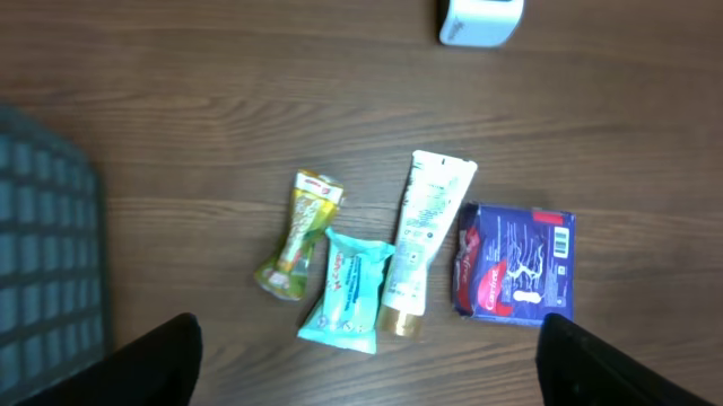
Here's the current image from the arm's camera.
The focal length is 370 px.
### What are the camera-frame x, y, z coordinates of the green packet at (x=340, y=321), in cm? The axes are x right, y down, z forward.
(-2.4, 12.4, 38.9)

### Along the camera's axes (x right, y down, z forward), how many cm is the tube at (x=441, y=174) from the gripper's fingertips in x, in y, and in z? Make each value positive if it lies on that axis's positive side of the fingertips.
(9.3, -7.0, 33.7)

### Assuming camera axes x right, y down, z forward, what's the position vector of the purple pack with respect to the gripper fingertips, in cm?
(16.3, 2.3, 29.2)

